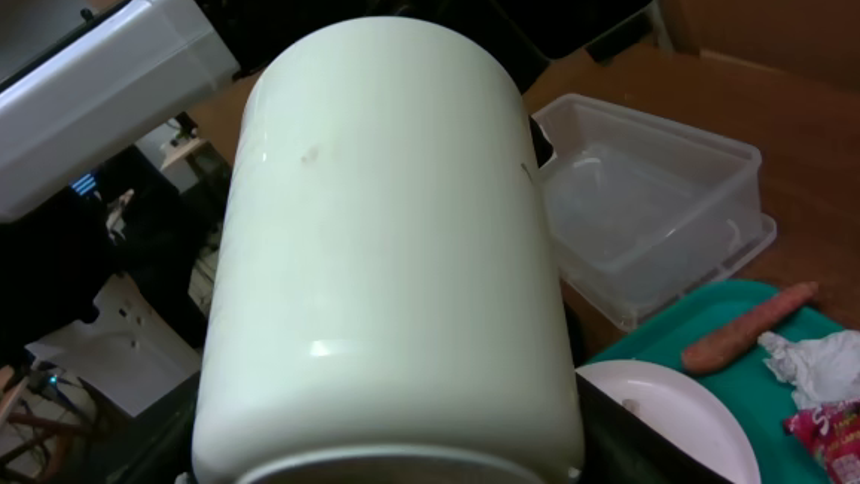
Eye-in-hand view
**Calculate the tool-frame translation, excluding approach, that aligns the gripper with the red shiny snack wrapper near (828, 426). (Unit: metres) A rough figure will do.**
Move the gripper 0.30 m to the right and 0.19 m down.

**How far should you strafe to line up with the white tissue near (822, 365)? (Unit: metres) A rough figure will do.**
0.32 m to the right.

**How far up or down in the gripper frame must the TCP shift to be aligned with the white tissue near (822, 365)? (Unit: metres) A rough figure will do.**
The gripper's vertical error to the white tissue near (822, 365), expressed in its own frame, is 0.17 m down.

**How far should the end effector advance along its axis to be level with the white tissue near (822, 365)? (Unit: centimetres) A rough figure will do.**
The white tissue near (822, 365): 20 cm.

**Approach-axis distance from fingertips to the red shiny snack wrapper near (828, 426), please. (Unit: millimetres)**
I'd say 166 mm.

